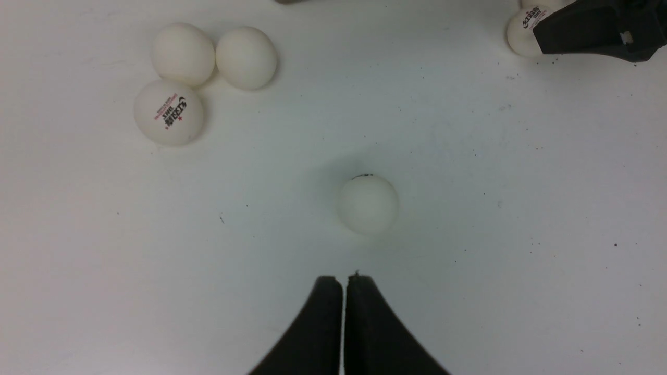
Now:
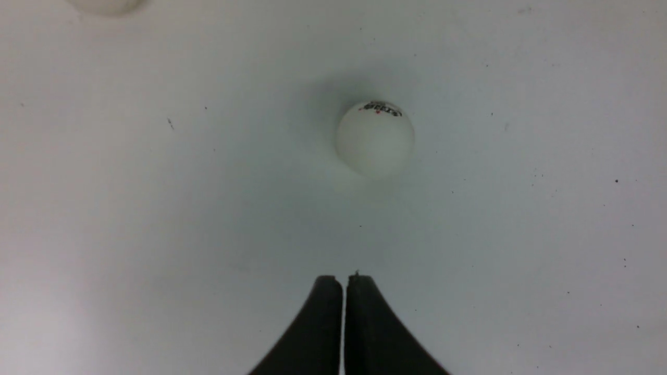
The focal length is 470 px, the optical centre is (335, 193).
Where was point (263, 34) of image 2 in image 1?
[279, 135]
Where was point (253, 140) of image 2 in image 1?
[274, 213]
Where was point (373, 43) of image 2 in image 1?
[365, 133]
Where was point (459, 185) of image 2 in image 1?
[449, 239]
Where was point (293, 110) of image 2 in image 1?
[304, 188]
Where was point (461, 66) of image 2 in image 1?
[441, 144]
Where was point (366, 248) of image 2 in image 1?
hidden
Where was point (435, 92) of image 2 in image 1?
[421, 166]
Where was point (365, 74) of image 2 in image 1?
[361, 157]
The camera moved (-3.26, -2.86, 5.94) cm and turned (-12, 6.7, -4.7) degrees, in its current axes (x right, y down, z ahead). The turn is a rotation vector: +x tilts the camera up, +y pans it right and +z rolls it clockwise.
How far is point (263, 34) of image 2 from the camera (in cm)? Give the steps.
Same point in image 1: (279, 135)
Lens distortion: small
With the camera's turn undone = (279, 135) rotated by (12, -6.7, 4.7) degrees = (227, 21)
Shift in x = 227 - 263 = -36 px
Pixels from centre = 227 - 335 = -108 px
Depth = (focal length × move right - pixels from centre × move ahead) / shift = (470 × (-3.26) - (-108) × 5.94) / (-36) = (-1532.2 - (-641.52)) / (-36) = -890.68 / (-36) = 24.7 cm
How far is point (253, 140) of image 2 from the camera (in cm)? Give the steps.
Same point in image 1: (274, 213)
Lens distortion: small
With the camera's turn undone = (274, 213) rotated by (12, -6.7, 4.7) degrees = (218, 106)
Shift in x = 218 - 253 = -35 px
Pixels from centre = 218 - 335 = -117 px
Depth = (focal length × move right - pixels from centre × move ahead) / shift = (470 × (-3.26) - (-117) × 5.94) / (-35) = (-1532.2 - (-694.98)) / (-35) = -837.22 / (-35) = 23.9 cm
